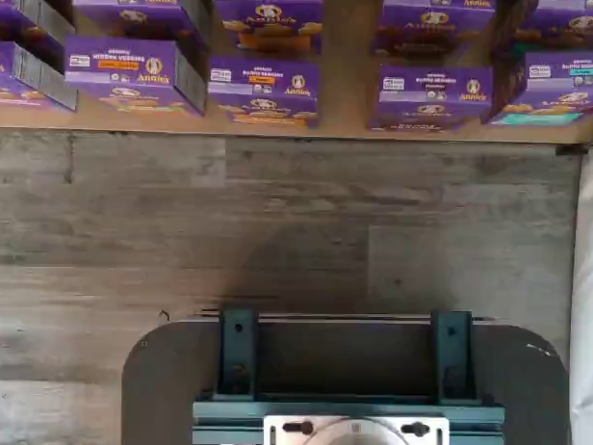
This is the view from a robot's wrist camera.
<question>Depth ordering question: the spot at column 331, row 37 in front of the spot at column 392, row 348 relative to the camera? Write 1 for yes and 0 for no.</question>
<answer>0</answer>
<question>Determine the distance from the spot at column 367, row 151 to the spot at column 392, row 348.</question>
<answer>42.7 cm</answer>
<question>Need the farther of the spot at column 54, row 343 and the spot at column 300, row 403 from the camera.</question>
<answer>the spot at column 54, row 343</answer>
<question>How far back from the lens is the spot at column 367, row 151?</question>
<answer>99.6 cm</answer>
